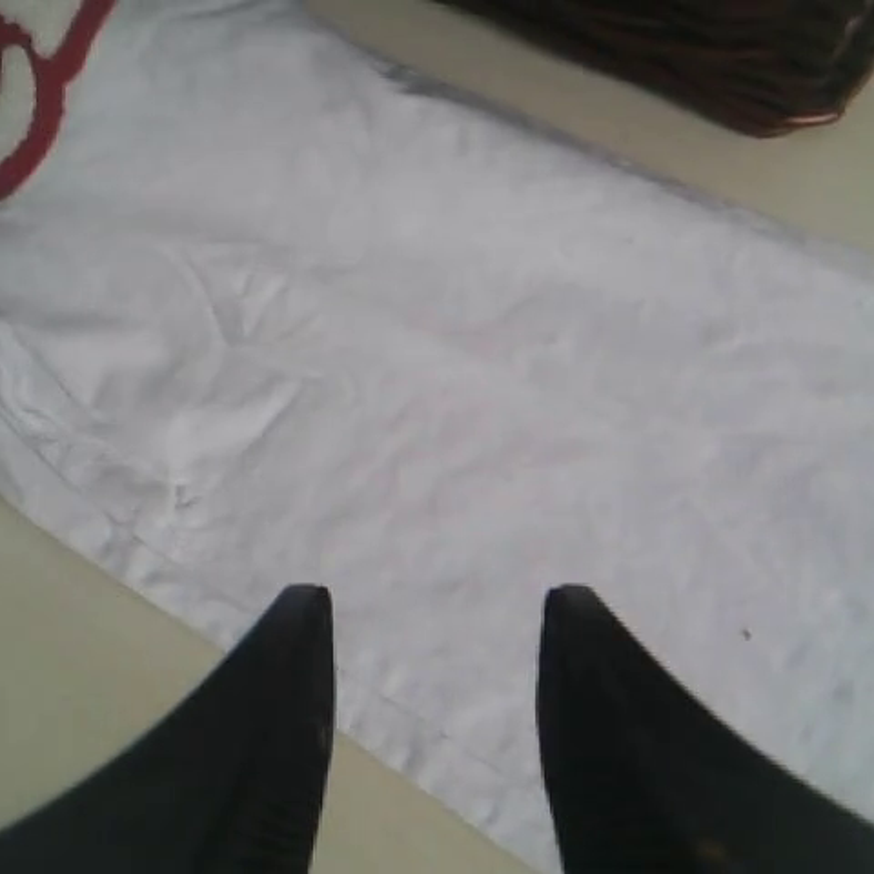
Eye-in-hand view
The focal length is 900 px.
Input: TCP to the wicker basket seen at <771, 68>, side/vertical/depth components? I need it in cm. Roughly is fine. Use a full sentence.
Output: The displacement from the fingertips to the wicker basket seen at <771, 68> in the end-effector frame is 12 cm right, 7 cm up and 23 cm forward.
